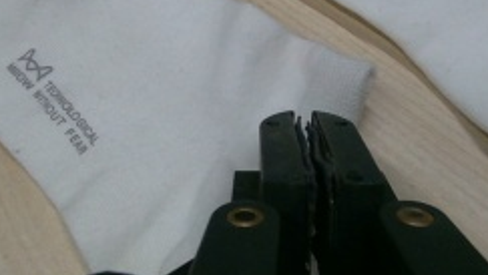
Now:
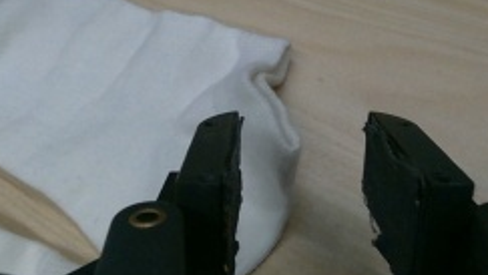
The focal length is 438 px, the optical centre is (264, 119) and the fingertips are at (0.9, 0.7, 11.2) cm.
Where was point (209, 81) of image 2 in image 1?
out of view
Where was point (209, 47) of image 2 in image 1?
out of view
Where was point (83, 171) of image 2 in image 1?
[434, 19]
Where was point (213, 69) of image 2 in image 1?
out of view
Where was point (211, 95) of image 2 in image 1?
out of view
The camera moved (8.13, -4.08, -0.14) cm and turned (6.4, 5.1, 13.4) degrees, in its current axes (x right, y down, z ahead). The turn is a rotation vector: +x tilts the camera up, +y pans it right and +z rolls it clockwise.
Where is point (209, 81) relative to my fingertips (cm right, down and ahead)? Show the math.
Same point in image 1: out of view, so can't triangulate
Depth ≈ 14.2 cm
Right of the camera = (x - centre x) × depth / focal length = (209 - 264) × 14.2 / 438 = -1.8 cm
Down from the camera = (y - centre y) × depth / focal length = (81 - 119) × 14.2 / 438 = -1.2 cm
From the fingertips = (right, down, depth) - fingertips = (-1.8, -1.2, 14.2) - (0.9, 0.7, 11.2) = (-2.7, -1.9, 3.0) cm
Between the fingers? no
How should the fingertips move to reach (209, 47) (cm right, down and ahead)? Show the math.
Same point in image 1: out of view, so can't triangulate
Depth ≈ 15.1 cm
Right of the camera = (x - centre x) × depth / focal length = (209 - 264) × 15.1 / 438 = -1.9 cm
Down from the camera = (y - centre y) × depth / focal length = (47 - 119) × 15.1 / 438 = -2.5 cm
From the fingertips = (right, down, depth) - fingertips = (-1.9, -2.5, 15.1) - (0.9, 0.7, 11.2) = (-2.8, -3.2, 3.9) cm
Between the fingers? no
